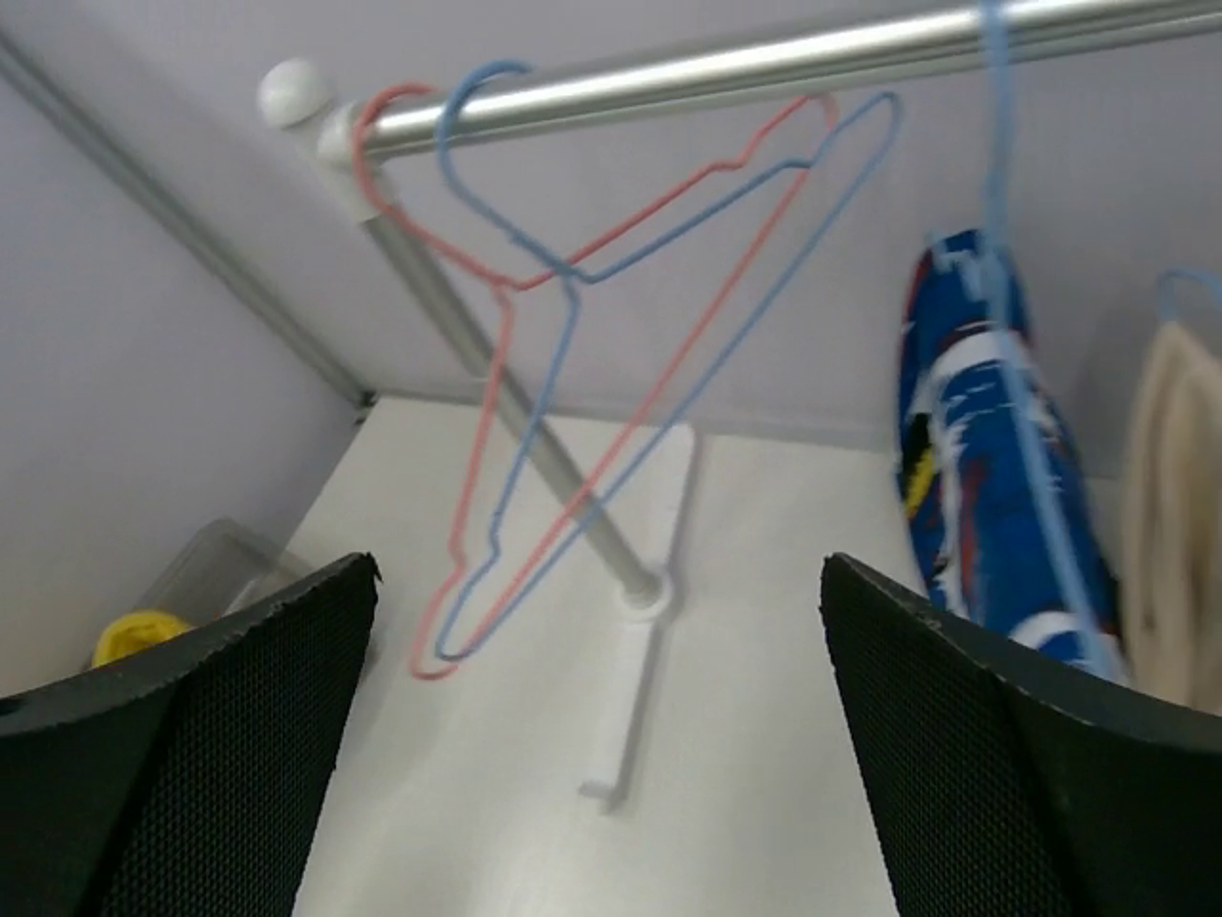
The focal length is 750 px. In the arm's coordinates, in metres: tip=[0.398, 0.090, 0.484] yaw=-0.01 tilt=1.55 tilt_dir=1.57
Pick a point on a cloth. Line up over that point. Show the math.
Cloth: at (965, 488)
Spot straight below the gripper: (857, 906)
Gap right in the image ≈ 0.108 m
Gap up in the image ≈ 0.140 m
Image right, in the arm's axes = (cos(yaw), sin(yaw)) = (cos(-0.01), sin(-0.01)) = (1.000, -0.010)
Image up, in the arm's axes = (-sin(yaw), cos(yaw)) = (0.010, 1.000)
Move = gap right × image right + gap up × image up = 0.108 × (1.000, -0.010) + 0.140 × (0.010, 1.000) = (0.109, 0.139) m
Goal = tip + move = (0.398, 0.090) + (0.109, 0.139) = (0.507, 0.229) m
Length of the move = √(0.109² + 0.139²) = 0.177 m
Already lined up (within 0.02 m)? 0.177 ≥ 0.02, so no
